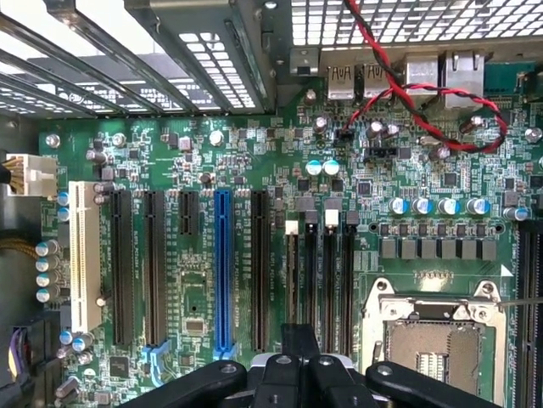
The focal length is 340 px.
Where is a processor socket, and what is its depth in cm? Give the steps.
Pixel: (433, 335)
Edge pixels: (360, 336), (505, 343)
Apparent span = √((505 - 360)² + (343 - 336)²) = 145 px
Real span ≈ 7.8 cm
Distance = focal length × real span / apparent span = 340 × 7.8 / 145 = 18.3 cm
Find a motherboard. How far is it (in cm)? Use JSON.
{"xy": [206, 231], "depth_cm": 19.5}
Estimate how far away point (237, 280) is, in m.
0.194
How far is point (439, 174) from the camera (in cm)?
18.2
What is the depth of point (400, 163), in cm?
18.3
